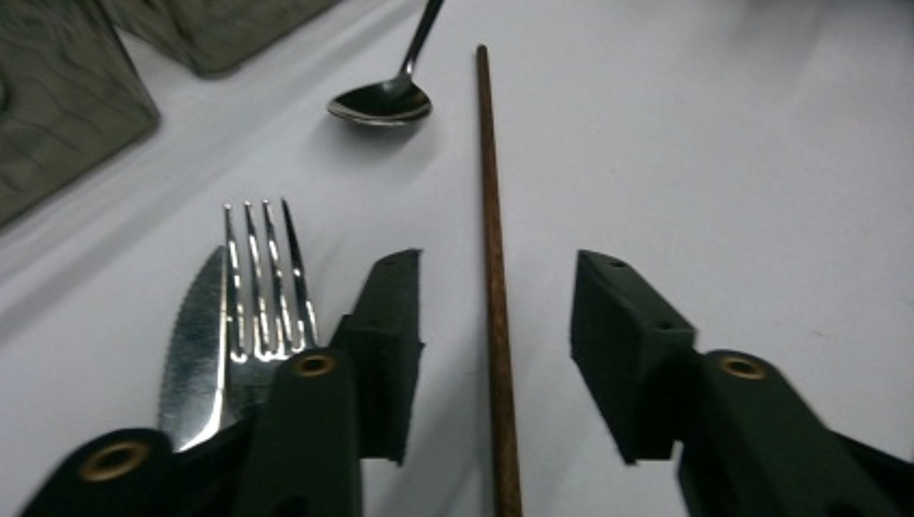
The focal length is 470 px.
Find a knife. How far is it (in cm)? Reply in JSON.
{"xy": [195, 365], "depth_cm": 12.0}
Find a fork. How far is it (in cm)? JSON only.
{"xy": [270, 328], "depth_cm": 13.2}
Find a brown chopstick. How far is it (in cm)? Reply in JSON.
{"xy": [509, 466], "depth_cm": 11.9}
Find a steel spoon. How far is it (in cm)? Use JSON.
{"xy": [391, 102], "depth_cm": 17.8}
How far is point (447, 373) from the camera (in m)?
0.132
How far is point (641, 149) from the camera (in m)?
0.188
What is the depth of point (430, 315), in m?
0.141
